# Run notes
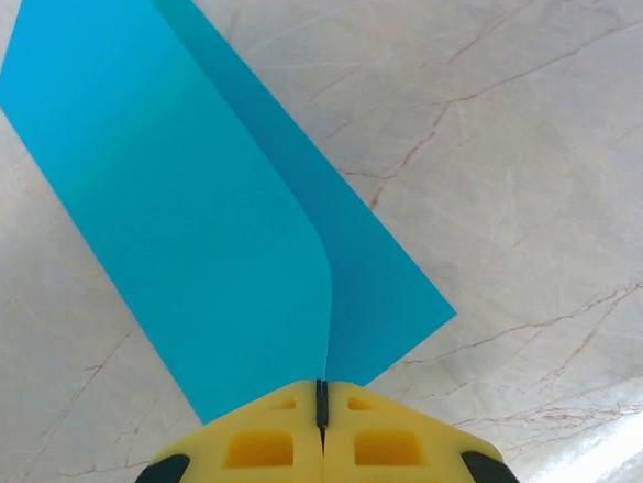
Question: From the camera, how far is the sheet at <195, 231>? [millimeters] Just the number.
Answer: 160

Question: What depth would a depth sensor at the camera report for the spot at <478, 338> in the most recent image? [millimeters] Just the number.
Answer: 144

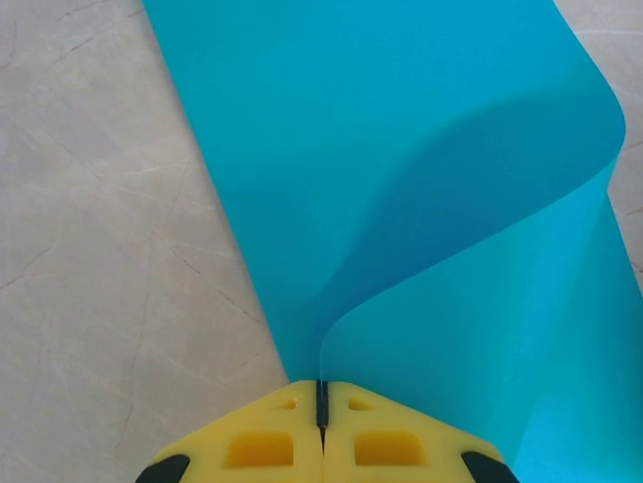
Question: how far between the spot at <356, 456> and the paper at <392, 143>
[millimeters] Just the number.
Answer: 67

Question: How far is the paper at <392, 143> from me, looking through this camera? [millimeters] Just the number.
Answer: 101

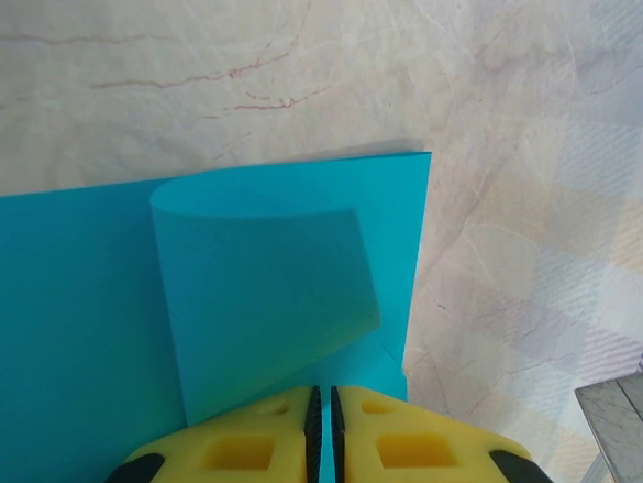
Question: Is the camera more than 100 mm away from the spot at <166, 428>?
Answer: nope

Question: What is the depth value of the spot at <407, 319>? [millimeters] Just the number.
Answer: 108

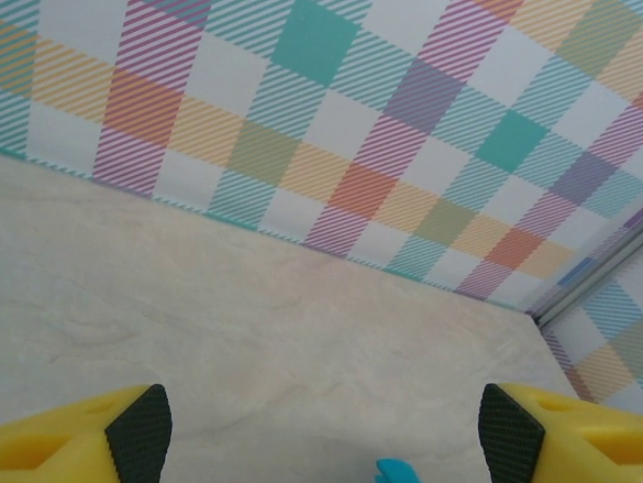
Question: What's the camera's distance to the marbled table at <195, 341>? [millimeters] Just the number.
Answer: 503

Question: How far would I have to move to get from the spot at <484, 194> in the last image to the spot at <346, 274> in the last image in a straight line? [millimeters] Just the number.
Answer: 274

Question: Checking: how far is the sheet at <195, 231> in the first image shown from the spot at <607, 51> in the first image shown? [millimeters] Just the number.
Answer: 157

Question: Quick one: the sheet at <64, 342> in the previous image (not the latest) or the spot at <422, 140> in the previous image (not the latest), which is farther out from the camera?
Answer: spot at <422, 140> in the previous image (not the latest)

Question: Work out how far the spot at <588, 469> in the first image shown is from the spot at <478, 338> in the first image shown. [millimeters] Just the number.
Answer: 51

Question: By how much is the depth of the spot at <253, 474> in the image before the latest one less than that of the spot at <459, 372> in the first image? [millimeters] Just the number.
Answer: 86

